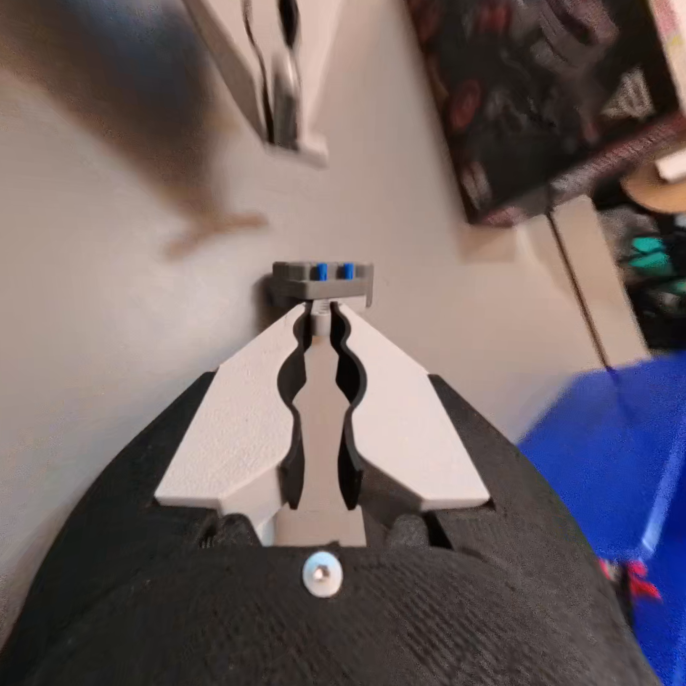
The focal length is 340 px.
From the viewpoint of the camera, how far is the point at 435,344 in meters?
0.26

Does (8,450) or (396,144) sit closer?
(8,450)

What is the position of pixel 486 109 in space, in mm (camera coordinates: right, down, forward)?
(118, -194, 288)

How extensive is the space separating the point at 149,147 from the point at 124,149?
0.01 meters

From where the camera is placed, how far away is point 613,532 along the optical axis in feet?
0.55

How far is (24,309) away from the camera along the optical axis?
0.12 meters

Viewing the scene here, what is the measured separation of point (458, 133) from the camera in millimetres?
310

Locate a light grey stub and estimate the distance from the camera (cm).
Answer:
(319, 323), 13.6 cm

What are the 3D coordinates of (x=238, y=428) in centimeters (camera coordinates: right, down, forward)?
(-2.4, 2.0, 7.6)

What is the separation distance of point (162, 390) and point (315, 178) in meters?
0.16

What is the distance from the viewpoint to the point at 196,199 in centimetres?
16.8

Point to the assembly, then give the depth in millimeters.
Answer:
(322, 284), 155 millimeters

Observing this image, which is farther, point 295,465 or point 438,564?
point 295,465

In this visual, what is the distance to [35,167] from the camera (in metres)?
0.13

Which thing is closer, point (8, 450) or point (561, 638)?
point (561, 638)

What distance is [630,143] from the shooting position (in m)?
0.23

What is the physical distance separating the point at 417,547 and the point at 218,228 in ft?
0.55

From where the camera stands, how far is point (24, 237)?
124mm

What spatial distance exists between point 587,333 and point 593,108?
10.85 inches
